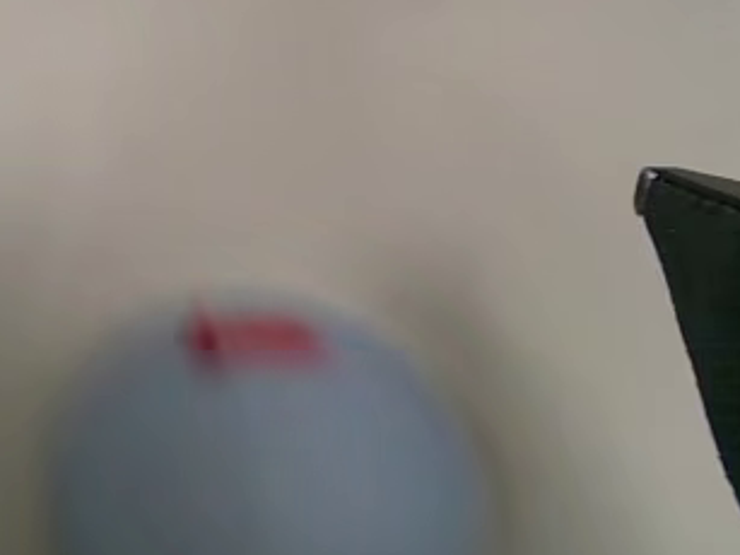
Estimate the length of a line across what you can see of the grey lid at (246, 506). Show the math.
Actual span ≈ 5.7 cm
Opposite edges: (49, 506), (488, 506)
Span in pixels = 488 - 49 = 439 px
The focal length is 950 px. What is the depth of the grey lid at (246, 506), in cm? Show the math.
Depth = focal length × actual span / span in pixels = 950 × 5.7 / 439 = 12.3 cm
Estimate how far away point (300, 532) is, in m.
0.113
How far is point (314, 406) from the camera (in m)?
0.126
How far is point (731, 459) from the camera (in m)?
0.084
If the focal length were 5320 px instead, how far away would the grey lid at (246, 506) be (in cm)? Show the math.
Depth = focal length × actual span / span in pixels = 5320 × 5.7 / 439 = 69.1 cm
